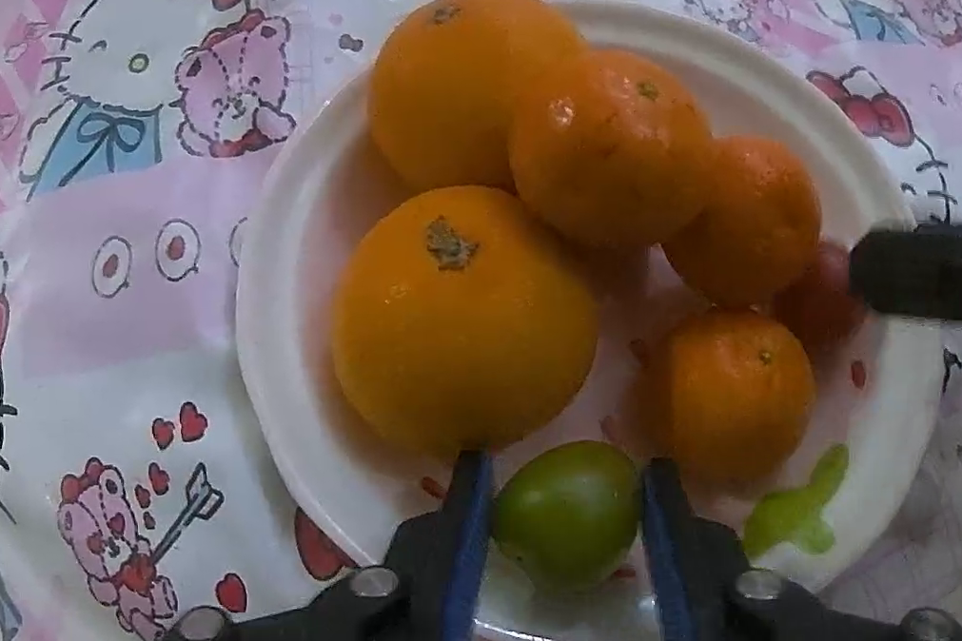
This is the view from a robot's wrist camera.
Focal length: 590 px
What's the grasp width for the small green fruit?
3.2 cm

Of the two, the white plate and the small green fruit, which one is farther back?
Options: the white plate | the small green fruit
the white plate

